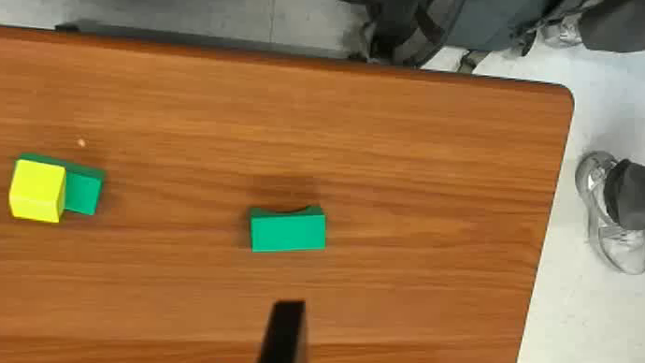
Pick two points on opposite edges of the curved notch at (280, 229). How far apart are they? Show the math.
Actual size ≈ 6.0 cm
Edges: (249, 230), (327, 228)
Size in the image = √((327 − 249)² + (230 − 228)²) = 78 px
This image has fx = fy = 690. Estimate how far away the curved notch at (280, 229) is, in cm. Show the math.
Depth = focal length × actual size ÷ size in the image = 690 × 6.0 ÷ 78 = 53.1 cm
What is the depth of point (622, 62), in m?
1.325
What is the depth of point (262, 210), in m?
0.559
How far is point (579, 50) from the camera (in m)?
1.299
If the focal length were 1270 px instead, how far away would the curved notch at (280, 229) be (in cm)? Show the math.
Depth = focal length × actual size ÷ size in the image = 1270 × 6.0 ÷ 78 = 97.7 cm
